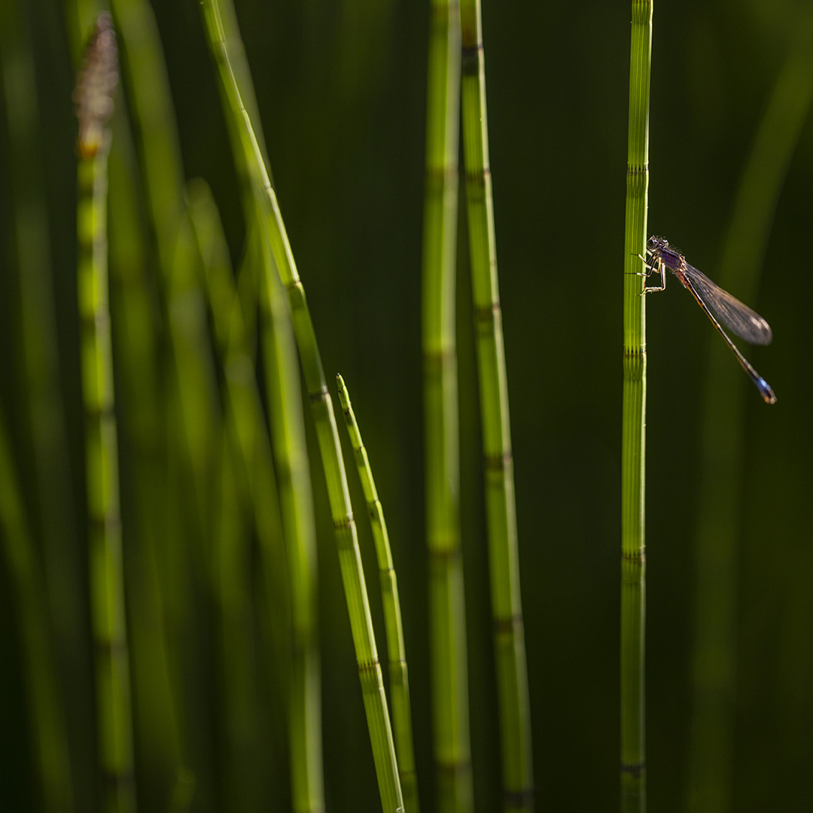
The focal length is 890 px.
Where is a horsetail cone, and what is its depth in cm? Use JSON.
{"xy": [96, 86], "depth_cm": 14.3}
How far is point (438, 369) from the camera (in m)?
0.160
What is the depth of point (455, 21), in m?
0.146
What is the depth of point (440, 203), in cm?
15.1
